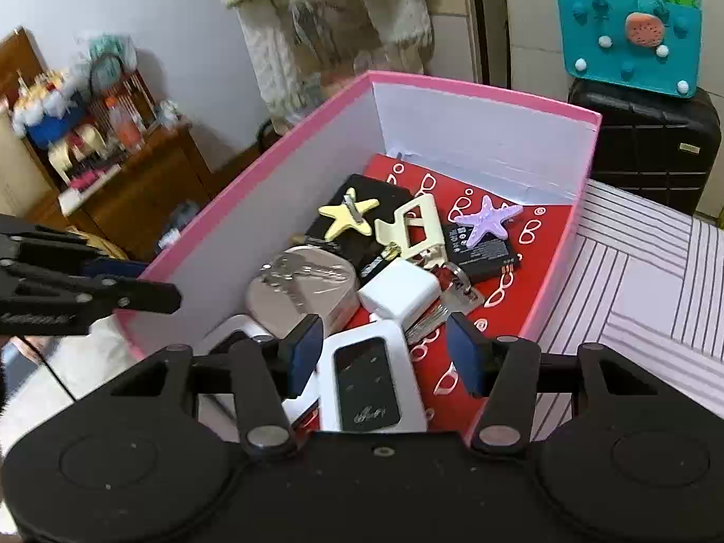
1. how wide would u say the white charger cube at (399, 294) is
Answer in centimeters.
About 4.6 cm.
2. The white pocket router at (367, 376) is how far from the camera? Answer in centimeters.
About 22.9 cm.
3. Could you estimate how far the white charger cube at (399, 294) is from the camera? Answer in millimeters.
About 268 mm.
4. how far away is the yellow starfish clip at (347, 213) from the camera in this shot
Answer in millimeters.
About 315 mm.
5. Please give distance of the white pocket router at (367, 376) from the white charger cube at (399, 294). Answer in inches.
About 2.5 in.
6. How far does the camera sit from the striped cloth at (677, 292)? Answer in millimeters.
About 252 mm.
